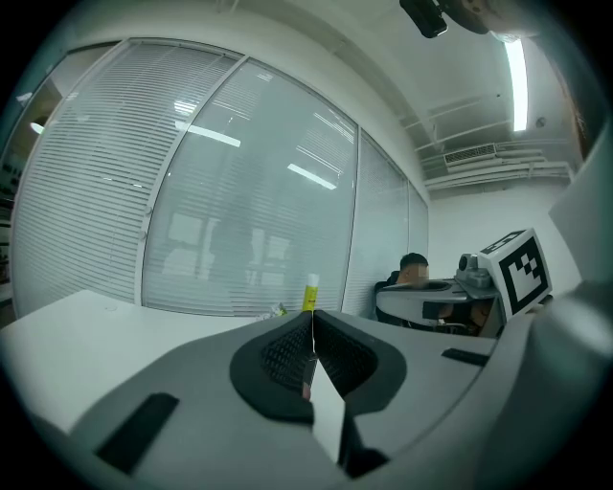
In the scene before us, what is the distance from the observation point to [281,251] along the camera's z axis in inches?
27.75

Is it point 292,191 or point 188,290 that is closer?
point 188,290

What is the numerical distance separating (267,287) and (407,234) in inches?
67.66

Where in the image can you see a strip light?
(517, 82)

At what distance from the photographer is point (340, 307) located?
92.7 cm

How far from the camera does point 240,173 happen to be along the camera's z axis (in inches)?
23.28

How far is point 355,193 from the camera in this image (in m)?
1.017

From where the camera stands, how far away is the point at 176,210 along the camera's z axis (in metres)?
0.450

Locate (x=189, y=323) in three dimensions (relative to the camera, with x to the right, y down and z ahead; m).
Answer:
(-0.426, 0.290, 0.392)

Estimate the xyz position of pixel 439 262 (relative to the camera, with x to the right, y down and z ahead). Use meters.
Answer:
(2.338, 0.347, 2.051)

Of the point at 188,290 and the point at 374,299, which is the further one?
the point at 374,299

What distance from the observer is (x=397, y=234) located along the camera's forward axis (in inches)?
55.10

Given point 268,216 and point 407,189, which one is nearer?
point 268,216

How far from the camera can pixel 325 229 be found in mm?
855

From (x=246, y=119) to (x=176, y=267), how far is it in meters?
0.784

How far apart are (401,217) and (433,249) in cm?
142.1

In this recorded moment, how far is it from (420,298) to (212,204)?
69.6 centimetres

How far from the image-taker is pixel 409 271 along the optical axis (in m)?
0.897
